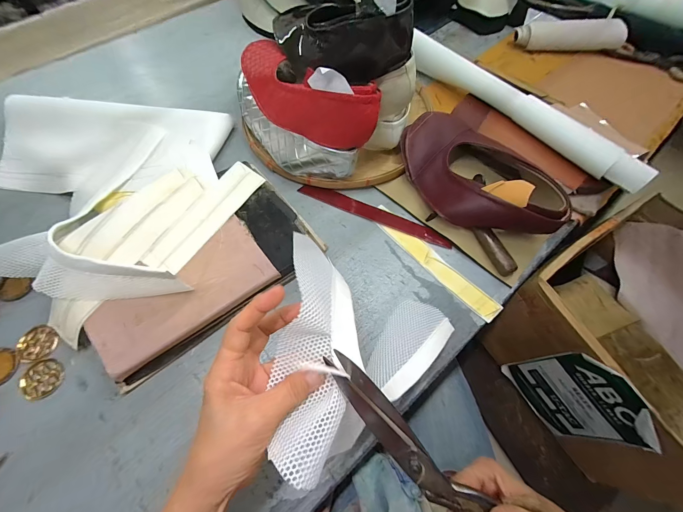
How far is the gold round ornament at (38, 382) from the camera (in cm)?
37.4
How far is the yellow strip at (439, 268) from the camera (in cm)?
46.8
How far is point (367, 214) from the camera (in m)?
0.50
